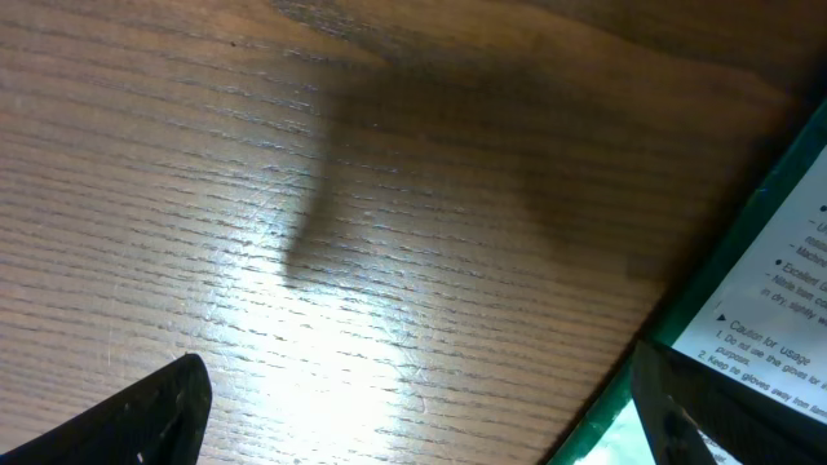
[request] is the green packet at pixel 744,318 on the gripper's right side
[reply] Yep
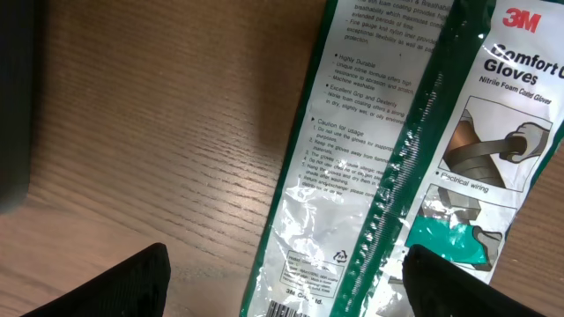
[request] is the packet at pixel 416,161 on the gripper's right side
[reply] Yep
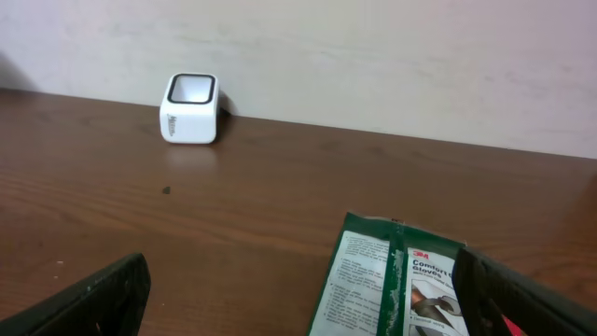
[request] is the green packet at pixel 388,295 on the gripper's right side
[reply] Yep
